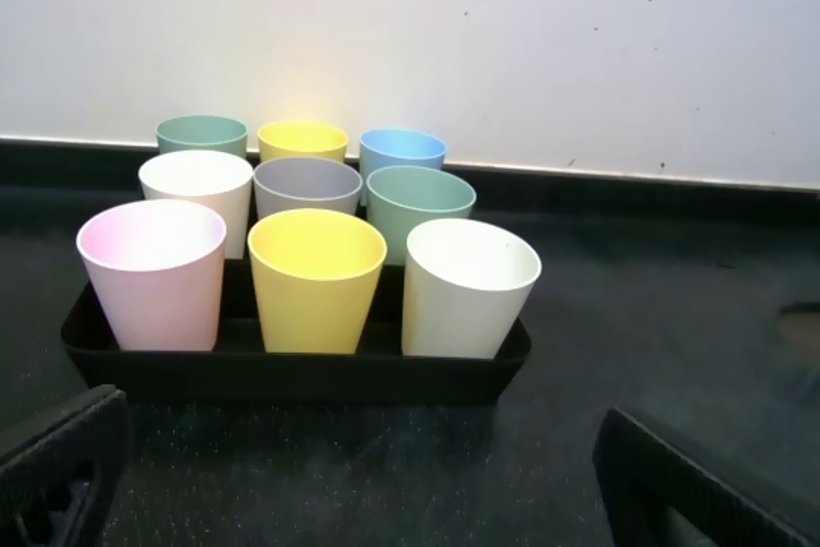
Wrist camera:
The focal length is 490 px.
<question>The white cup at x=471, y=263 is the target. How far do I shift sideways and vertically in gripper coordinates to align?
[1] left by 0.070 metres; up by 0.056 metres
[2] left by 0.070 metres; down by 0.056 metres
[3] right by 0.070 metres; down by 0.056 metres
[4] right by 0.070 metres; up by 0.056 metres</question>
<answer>3</answer>
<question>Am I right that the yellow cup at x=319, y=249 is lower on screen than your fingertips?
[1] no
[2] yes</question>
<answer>1</answer>
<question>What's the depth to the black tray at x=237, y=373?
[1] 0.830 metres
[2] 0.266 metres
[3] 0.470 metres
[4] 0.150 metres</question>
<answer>2</answer>
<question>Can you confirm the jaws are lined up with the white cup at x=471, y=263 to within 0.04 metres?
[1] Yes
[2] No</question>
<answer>2</answer>
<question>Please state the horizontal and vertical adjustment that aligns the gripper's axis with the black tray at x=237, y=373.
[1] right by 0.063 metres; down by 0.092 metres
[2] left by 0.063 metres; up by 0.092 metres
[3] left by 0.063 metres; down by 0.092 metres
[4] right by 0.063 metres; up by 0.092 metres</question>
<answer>3</answer>
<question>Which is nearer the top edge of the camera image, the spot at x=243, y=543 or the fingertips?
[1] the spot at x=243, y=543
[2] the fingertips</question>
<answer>2</answer>
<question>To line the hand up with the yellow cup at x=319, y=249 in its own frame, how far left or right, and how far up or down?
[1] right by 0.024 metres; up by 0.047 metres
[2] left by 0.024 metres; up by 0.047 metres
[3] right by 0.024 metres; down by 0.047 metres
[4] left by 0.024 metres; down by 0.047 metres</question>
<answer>4</answer>
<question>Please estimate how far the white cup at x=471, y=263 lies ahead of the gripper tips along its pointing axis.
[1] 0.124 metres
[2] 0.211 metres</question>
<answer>2</answer>
